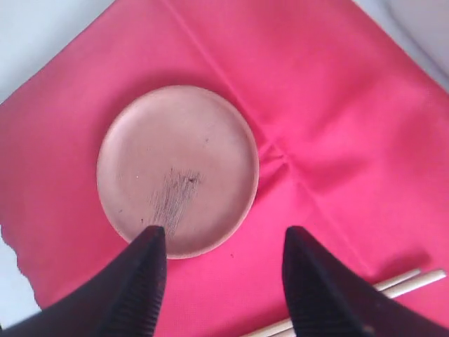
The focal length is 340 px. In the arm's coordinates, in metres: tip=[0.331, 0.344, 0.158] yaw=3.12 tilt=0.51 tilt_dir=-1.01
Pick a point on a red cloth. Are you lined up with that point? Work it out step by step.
Red cloth: at (348, 121)
Going straight down, the gripper lands at: (281, 208)
Gap right in the picture ≈ 0.051 m
Gap up in the picture ≈ 0.071 m
Picture right, in the arm's axes = (cos(yaw), sin(yaw)) = (cos(3.12), sin(3.12)) = (-1.000, 0.022)
Picture up, in the arm's axes = (-sin(yaw), cos(yaw)) = (-0.022, -1.000)
Move = gap right * picture right + gap up * picture up = 0.051 * (-1.000, 0.022) + 0.071 * (-0.022, -1.000) = (-0.053, -0.070) m
Goal = tip + move = (0.331, 0.344) + (-0.053, -0.070) = (0.278, 0.274) m
Distance to move = sqrt((-0.053)^2 + (-0.070)^2) = 0.088 m
Lined up (within 0.02 m)? 0.088 >= 0.02, so no
